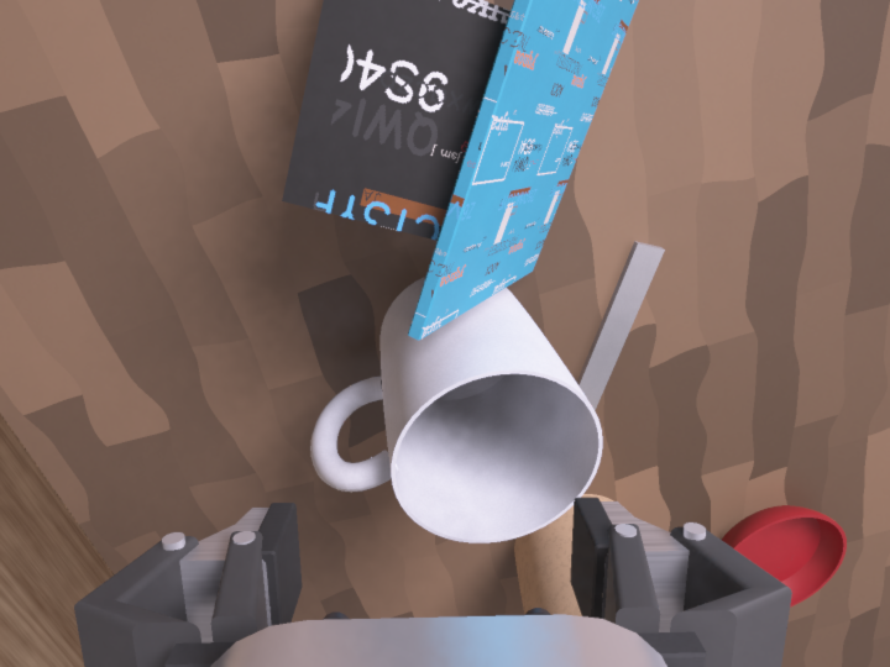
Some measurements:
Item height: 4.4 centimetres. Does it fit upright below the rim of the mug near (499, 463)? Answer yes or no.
yes
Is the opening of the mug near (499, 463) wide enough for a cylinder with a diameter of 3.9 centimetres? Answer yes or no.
yes
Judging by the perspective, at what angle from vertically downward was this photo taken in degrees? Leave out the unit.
29
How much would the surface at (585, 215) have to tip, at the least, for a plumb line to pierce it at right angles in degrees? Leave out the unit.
0
